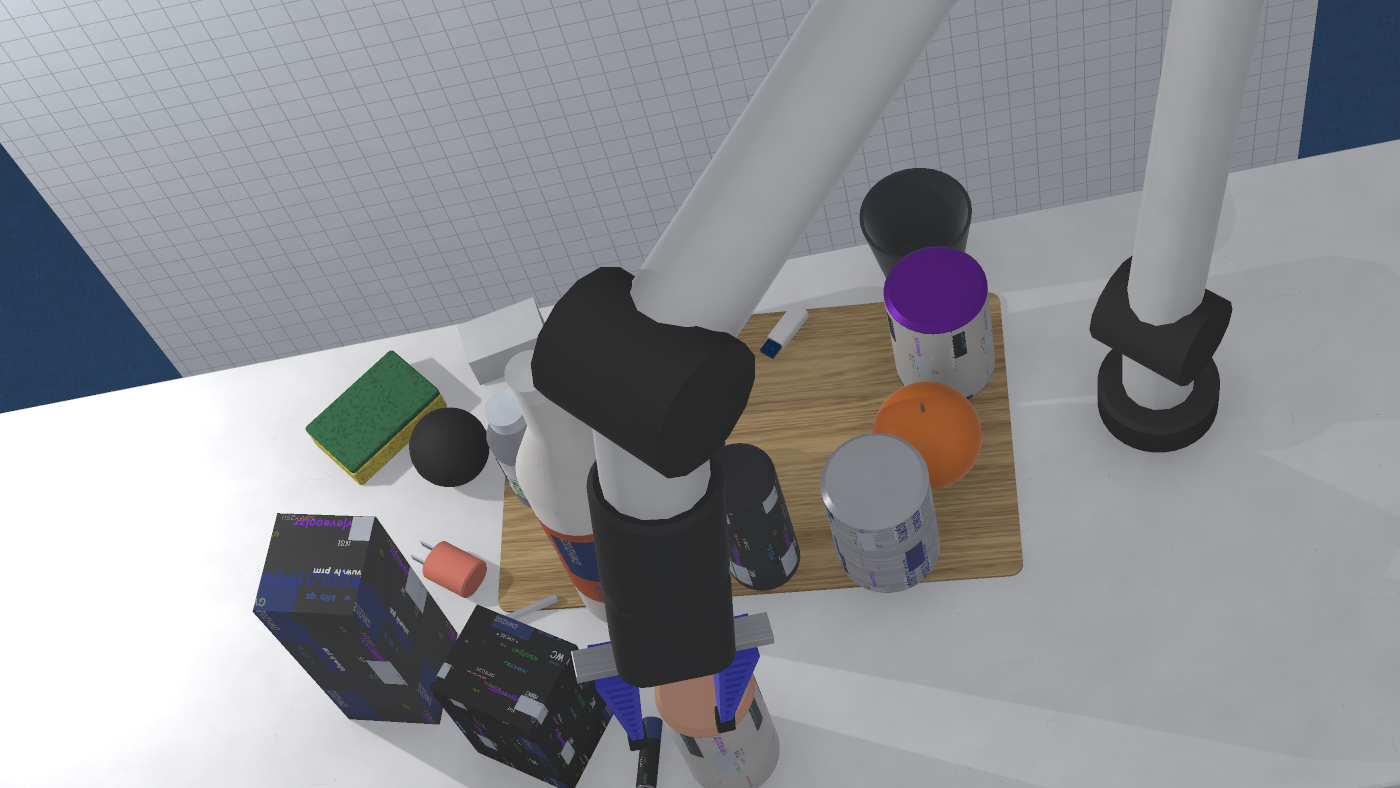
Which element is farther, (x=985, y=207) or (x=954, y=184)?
(x=985, y=207)

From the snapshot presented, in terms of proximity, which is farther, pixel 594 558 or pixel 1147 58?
pixel 1147 58

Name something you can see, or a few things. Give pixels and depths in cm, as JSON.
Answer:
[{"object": "box", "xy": [521, 698], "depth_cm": 131.7}, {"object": "ball", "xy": [449, 447], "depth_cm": 150.3}]

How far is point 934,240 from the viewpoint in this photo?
5.177 ft

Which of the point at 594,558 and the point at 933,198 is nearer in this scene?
the point at 594,558

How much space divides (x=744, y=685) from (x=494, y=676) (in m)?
0.34

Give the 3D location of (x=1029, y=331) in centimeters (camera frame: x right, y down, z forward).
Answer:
(25.0, -4.7, 152.9)

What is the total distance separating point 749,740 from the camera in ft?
4.32

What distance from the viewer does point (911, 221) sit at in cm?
156.5

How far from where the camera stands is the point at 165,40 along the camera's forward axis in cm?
178.1

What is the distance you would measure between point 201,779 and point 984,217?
106.6cm

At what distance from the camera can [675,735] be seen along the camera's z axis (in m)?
1.30

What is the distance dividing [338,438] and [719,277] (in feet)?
2.55

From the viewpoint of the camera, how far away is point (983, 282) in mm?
1427

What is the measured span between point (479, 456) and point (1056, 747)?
476 mm

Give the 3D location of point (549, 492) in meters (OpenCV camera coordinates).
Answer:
(-0.097, 0.063, 1.298)

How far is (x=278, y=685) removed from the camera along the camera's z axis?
149.1cm

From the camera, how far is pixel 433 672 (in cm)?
143.6
